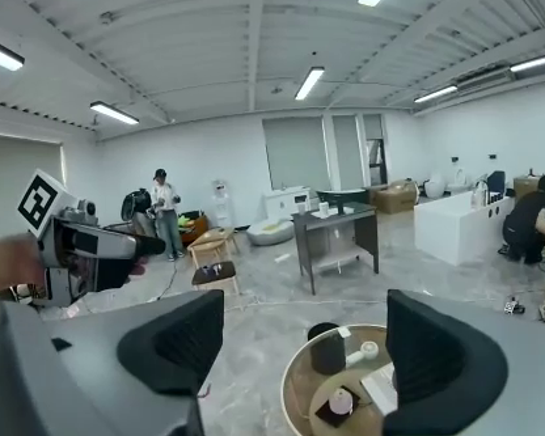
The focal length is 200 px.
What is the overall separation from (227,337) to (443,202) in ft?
9.722

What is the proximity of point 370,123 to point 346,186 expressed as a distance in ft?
6.838

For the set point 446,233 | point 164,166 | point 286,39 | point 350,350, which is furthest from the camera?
point 164,166

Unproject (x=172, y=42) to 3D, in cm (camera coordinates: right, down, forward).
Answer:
(-125.5, -197.0, 168.7)

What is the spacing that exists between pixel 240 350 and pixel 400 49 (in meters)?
3.869

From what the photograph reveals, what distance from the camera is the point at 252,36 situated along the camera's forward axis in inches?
64.31

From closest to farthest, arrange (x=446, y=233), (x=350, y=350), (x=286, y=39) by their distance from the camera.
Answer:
(x=350, y=350), (x=446, y=233), (x=286, y=39)

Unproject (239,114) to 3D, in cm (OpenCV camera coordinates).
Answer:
(-86.7, -247.5, 439.5)

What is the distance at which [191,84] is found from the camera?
111.47 inches

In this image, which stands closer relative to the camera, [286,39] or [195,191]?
[286,39]

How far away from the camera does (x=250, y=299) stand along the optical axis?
2.087 meters

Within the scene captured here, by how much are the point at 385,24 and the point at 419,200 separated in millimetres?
4525

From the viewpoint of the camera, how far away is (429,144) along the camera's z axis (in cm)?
453.2

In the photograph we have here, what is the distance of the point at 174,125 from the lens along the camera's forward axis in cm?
425.1

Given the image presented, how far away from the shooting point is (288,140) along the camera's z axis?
4682 millimetres

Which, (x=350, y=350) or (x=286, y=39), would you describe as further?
(x=286, y=39)

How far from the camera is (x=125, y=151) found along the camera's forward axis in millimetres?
4183

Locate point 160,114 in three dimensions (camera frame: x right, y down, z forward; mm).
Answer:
(-2425, -2091, 3613)

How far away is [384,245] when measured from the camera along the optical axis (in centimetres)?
261.7

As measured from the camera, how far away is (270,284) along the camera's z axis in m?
2.304

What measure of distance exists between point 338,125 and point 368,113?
43.47 inches

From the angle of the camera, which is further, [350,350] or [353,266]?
[353,266]

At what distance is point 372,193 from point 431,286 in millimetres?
3446
